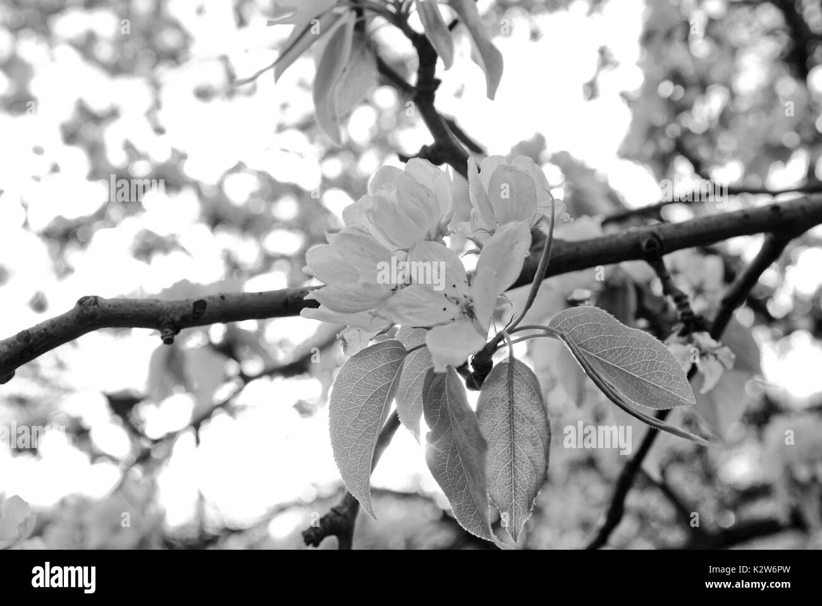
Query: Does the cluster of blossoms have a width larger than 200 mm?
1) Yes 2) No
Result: 2
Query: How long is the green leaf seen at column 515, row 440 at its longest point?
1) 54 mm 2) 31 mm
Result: 1
